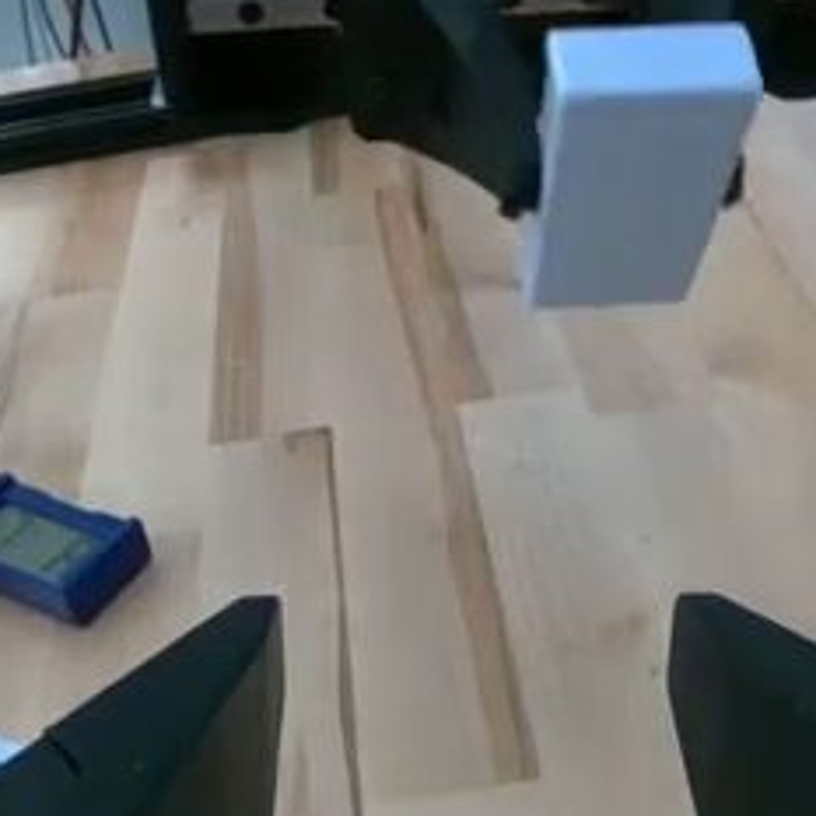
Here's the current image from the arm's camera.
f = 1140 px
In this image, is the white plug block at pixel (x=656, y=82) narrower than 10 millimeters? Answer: No.
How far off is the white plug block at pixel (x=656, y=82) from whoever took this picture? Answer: Approximately 176 millimeters.
